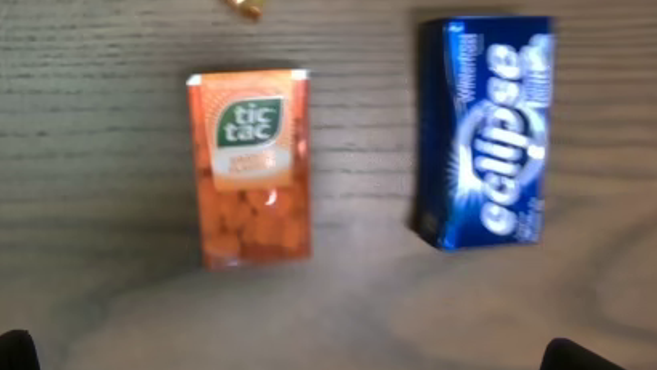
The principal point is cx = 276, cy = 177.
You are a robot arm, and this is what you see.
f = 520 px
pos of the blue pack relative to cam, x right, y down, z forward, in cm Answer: (6.8, -1.5, 16.8)
